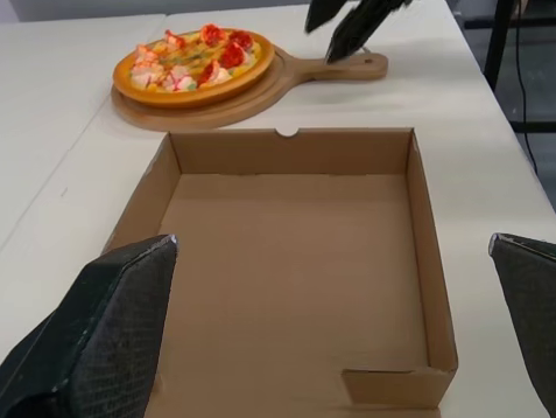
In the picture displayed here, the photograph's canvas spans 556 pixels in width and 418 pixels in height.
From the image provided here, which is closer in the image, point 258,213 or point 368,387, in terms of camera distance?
point 368,387

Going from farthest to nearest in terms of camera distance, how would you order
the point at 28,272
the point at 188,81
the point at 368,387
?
the point at 188,81, the point at 28,272, the point at 368,387

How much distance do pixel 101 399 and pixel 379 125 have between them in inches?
15.66

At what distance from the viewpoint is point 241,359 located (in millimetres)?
265

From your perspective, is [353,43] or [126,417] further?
[353,43]

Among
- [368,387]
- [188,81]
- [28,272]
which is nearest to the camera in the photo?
[368,387]

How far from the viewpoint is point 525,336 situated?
0.09 meters

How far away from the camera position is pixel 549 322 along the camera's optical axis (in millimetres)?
77

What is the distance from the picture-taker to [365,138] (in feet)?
1.13

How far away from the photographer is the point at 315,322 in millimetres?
279

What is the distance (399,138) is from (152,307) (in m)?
0.29

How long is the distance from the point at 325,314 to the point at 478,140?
224 mm

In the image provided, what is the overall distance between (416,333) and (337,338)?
0.149ft

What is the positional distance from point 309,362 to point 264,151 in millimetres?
174

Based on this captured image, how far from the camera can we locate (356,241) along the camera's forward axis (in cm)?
32.5

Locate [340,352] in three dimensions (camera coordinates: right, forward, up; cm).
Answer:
(3.6, 26.3, -8.2)

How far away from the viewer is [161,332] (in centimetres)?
8.9

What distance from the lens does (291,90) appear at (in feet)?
1.64

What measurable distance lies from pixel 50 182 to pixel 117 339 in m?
0.41

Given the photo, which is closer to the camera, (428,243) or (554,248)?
(554,248)

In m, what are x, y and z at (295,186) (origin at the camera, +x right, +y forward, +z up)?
(0.015, 0.376, 0.018)

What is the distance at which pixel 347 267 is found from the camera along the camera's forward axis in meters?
0.31

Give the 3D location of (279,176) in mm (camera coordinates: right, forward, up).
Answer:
(1, 387, 27)
